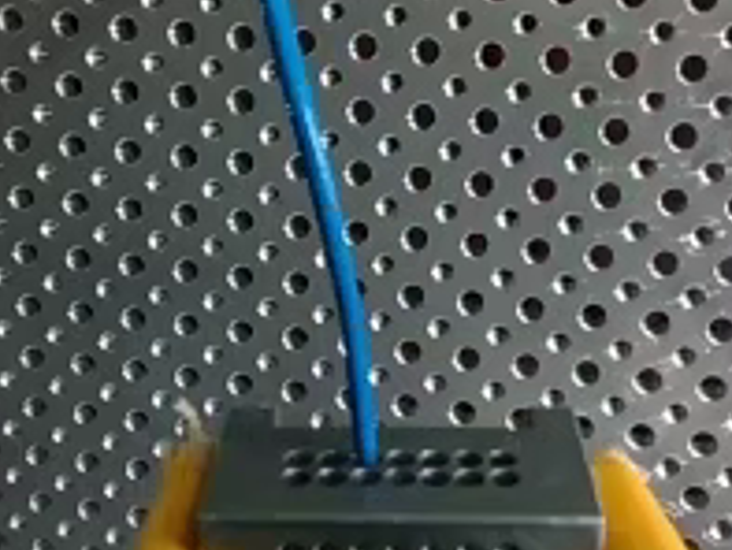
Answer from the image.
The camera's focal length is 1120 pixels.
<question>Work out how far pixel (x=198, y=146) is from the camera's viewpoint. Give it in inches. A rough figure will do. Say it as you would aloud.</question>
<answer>fifteen inches</answer>
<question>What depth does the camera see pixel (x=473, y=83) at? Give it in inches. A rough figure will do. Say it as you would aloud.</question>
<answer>fourteen inches</answer>
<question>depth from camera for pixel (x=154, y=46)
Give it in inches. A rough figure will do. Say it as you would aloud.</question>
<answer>fifteen inches</answer>
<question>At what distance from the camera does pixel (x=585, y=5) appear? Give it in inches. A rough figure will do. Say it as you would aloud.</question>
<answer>thirteen inches</answer>
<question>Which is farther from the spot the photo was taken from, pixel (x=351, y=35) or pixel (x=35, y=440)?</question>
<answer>pixel (x=35, y=440)</answer>
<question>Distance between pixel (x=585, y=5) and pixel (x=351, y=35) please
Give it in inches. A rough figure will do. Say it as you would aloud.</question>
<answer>three inches</answer>
